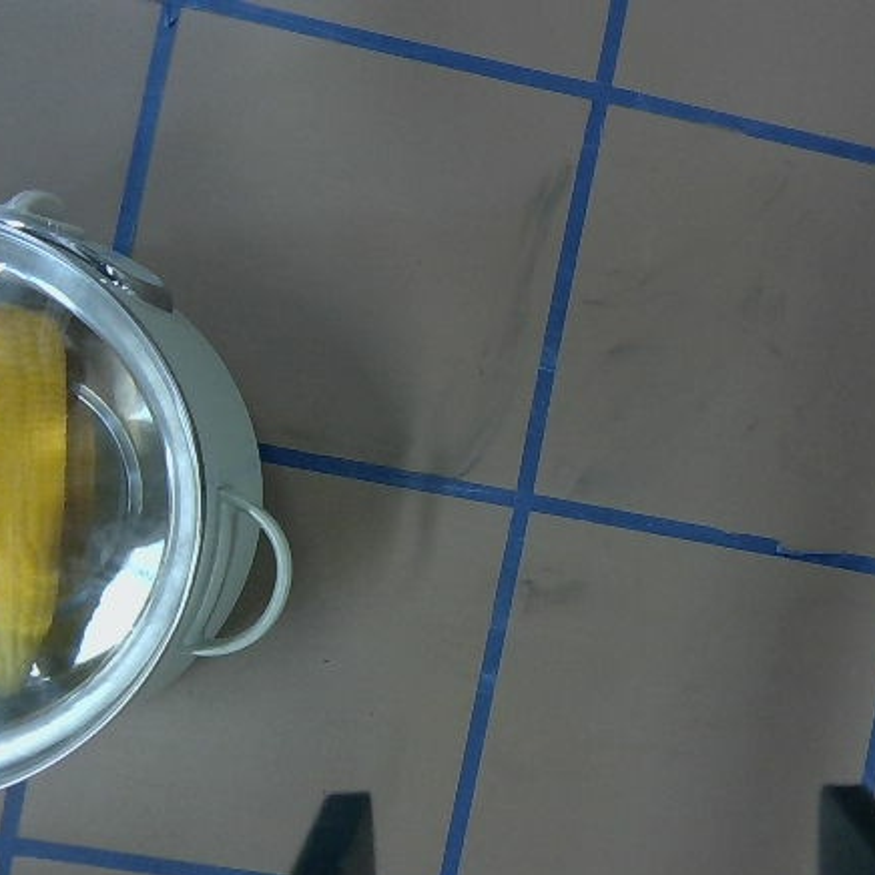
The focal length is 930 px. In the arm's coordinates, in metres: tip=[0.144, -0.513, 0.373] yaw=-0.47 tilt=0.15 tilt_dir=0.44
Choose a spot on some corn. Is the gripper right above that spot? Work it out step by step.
Corn: pixel (3, 482)
Spot straight below the gripper: (486, 601)
Gap right in the image ≈ -0.222 m
Gap up in the image ≈ 0.069 m
Image right, in the arm's axes = (cos(yaw), sin(yaw)) = (cos(-0.47), sin(-0.47)) = (0.892, -0.453)
Image up, in the arm's axes = (-sin(yaw), cos(yaw)) = (0.453, 0.892)
Move = gap right · image right + gap up · image up = -0.222 · (0.892, -0.453) + 0.069 · (0.453, 0.892) = (-0.167, 0.162) m
New position = tip + move = (0.144, -0.513) + (-0.167, 0.162) = (-0.023, -0.351) m
Distance to move = √((-0.167)² + 0.162²) = 0.233 m
Lined up (within 0.02 m)? 0.233 ≥ 0.02, so no
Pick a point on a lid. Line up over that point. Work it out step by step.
Lid: pixel (117, 585)
Spot straight below the gripper: (486, 601)
Gap right in the image ≈ -0.189 m
Gap up in the image ≈ 0.018 m
Image right, in the arm's axes = (cos(yaw), sin(yaw)) = (cos(-0.47), sin(-0.47)) = (0.892, -0.453)
Image up, in the arm's axes = (-sin(yaw), cos(yaw)) = (0.453, 0.892)
Move = gap right · image right + gap up · image up = -0.189 · (0.892, -0.453) + 0.018 · (0.453, 0.892) = (-0.160, 0.102) m
New position = tip + move = (0.144, -0.513) + (-0.160, 0.102) = (-0.016, -0.411) m
Distance to move = √((-0.160)² + 0.102²) = 0.190 m
Lined up to begin with (within 0.02 m)? 0.190 ≥ 0.02, so no
